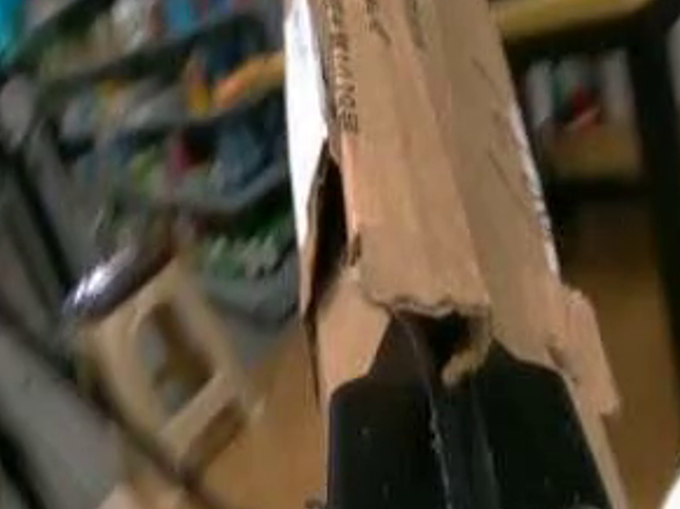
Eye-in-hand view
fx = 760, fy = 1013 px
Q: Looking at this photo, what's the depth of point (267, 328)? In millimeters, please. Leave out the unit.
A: 2682
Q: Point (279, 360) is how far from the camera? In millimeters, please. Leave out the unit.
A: 2459
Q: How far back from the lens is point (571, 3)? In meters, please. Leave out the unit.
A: 1.036
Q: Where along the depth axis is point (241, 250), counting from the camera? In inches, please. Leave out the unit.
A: 111.2
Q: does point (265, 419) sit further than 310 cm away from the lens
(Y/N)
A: N
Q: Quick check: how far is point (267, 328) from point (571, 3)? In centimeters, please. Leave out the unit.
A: 179.8
